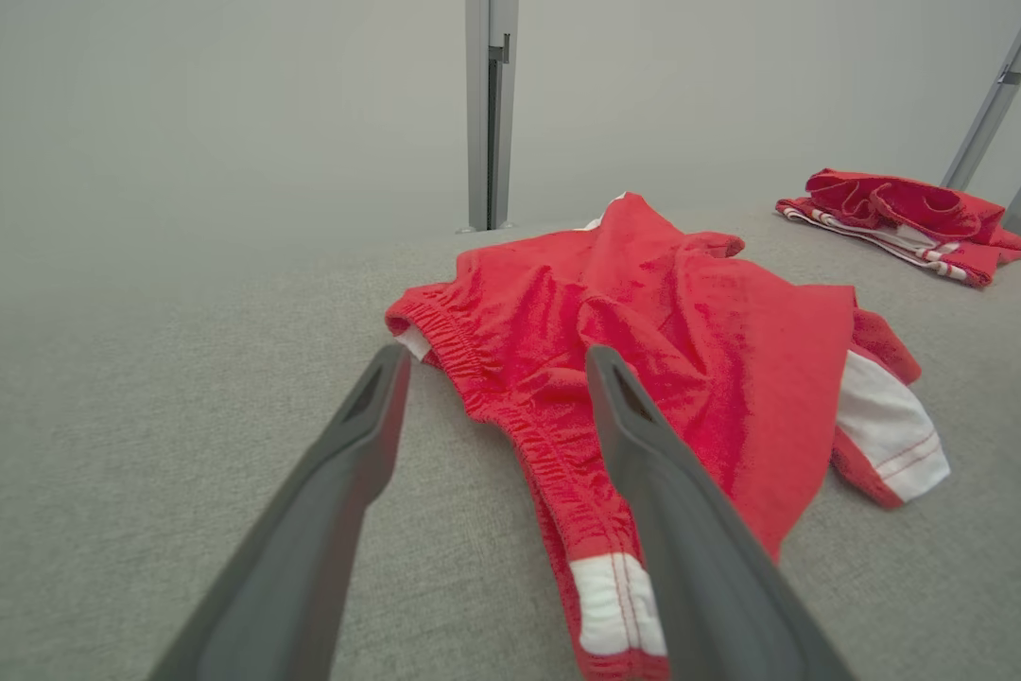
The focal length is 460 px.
Estimate the actual length of the jersey at (901, 213). In cm, please. A rough figure will do. Use a full sentence. -> Judging from the image, the jersey at (901, 213) is about 21 centimetres long.
How wide do my fingers need to spread to hold the jersey at (901, 213), in cm? A rough figure will do. Use a full sentence. -> The jersey at (901, 213) is roughly 6 centimetres across.
Taking depth into account, what's the distance between the jersey at (901, 213) and the garment at (713, 330), in cm? A rough figure will do. Use a full sentence. -> The distance from the jersey at (901, 213) to the garment at (713, 330) is 32 centimetres.
